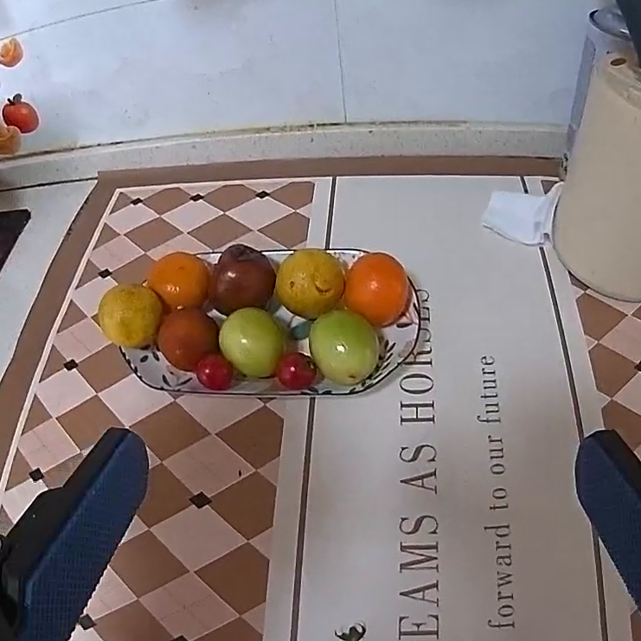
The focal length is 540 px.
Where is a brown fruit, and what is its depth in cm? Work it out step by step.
Position in the image: (188, 336)
Edge pixels: (169, 315), (204, 357)
Span in the image = sqrt((204 - 169)**2 + (357 - 315)**2) = 55 px
Real span ~ 4.6 cm
Distance = focal length * real span / span in the image = 540 * 4.6 / 55 = 45.2 cm
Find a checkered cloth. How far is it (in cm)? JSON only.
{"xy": [178, 602], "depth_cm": 33.4}
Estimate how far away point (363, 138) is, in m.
0.633
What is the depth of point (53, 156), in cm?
64.8
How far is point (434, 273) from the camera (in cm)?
52.7
